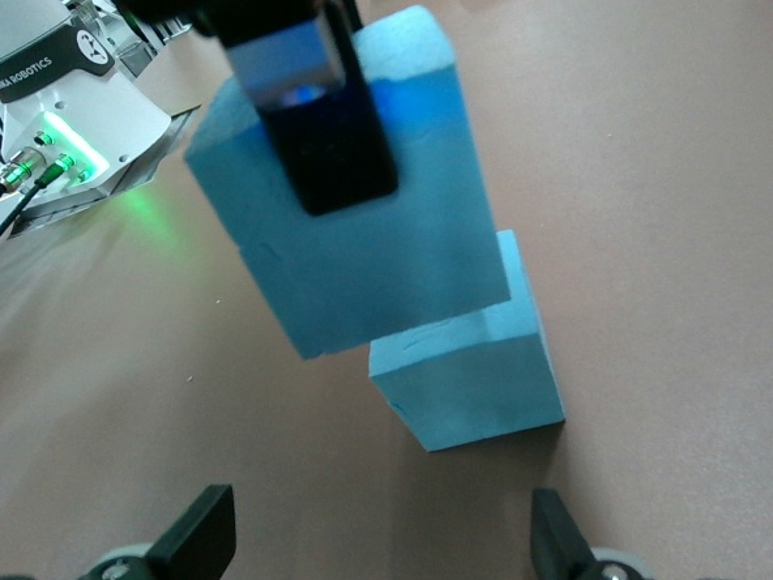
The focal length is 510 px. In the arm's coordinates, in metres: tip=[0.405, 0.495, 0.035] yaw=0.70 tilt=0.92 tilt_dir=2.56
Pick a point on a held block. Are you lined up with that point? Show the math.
Held block: at (371, 263)
Going straight down, the gripper lands at: (435, 543)
Gap right in the image ≈ 0.025 m, after correcting for the viewing angle (in raw pixels, the point is left of the landing spot)
Gap up in the image ≈ 0.031 m
Image right, in the arm's axes = (cos(yaw), sin(yaw)) = (cos(0.70), sin(0.70)) = (0.765, 0.644)
Image up, in the arm's axes = (-sin(yaw), cos(yaw)) = (-0.644, 0.765)
Move = gap right · image right + gap up · image up = 0.025 · (0.765, 0.644) + 0.031 · (-0.644, 0.765) = (-0.001, 0.040) m
Target = tip + move = (0.405, 0.495) + (-0.001, 0.040) = (0.404, 0.535) m
Distance to move = √((-0.001)² + 0.040²) = 0.040 m
Lined up (within 0.02 m)? 0.040 ≥ 0.02, so no
